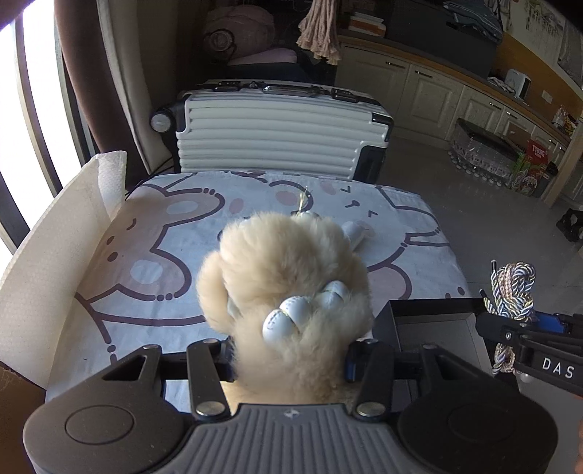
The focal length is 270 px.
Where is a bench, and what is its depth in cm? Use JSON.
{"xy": [146, 255], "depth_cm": 43.1}
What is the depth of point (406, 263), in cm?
47.4
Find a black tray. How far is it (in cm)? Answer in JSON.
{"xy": [434, 328], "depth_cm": 38.4}
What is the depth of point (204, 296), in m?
0.119
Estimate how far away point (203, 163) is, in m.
0.581
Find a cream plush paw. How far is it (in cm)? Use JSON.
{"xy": [281, 277], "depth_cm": 11.0}
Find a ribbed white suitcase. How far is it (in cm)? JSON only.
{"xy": [273, 135], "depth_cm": 53.8}
